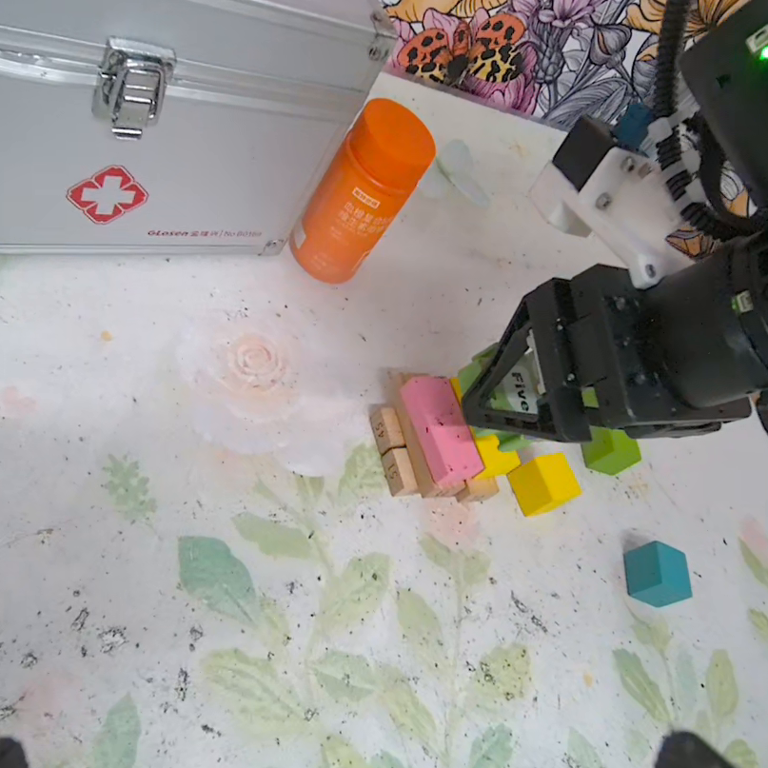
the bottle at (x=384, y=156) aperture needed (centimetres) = 4.9
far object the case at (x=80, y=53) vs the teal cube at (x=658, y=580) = teal cube
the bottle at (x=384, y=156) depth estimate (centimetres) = 37.5
